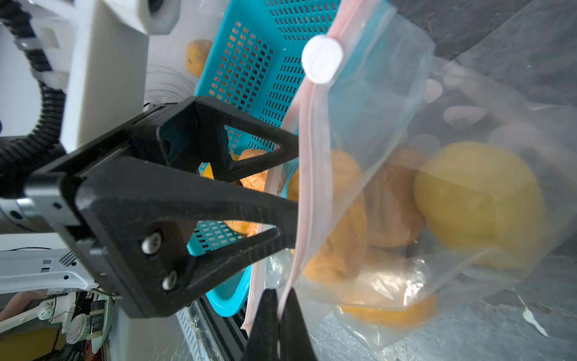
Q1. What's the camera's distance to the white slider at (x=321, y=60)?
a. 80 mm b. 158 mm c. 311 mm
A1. a. 80 mm

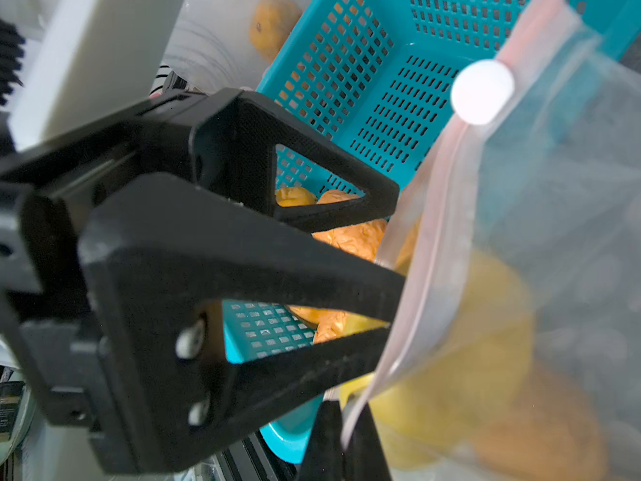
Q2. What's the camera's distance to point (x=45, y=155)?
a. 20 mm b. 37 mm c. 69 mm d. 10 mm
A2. c. 69 mm

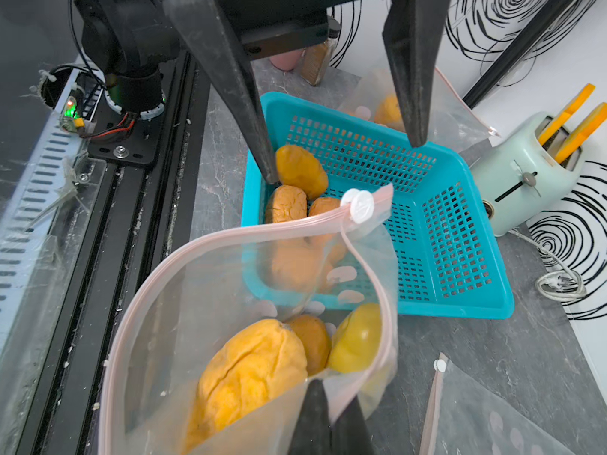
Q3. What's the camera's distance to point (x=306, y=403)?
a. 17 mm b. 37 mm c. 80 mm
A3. c. 80 mm

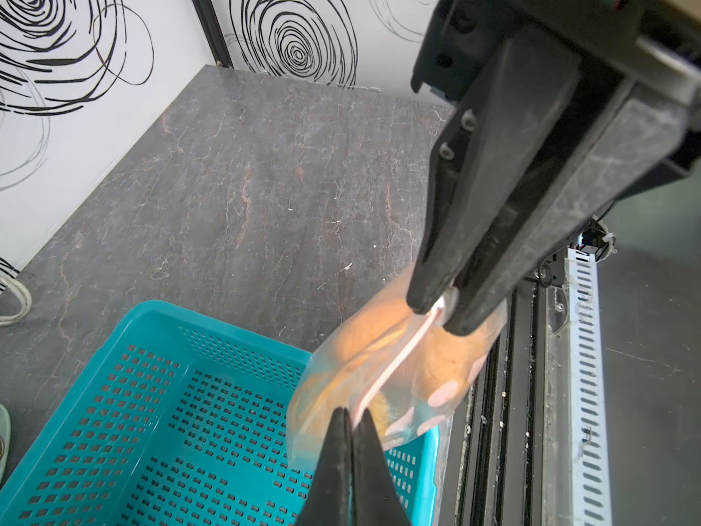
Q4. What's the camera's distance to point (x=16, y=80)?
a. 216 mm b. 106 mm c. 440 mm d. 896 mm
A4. c. 440 mm

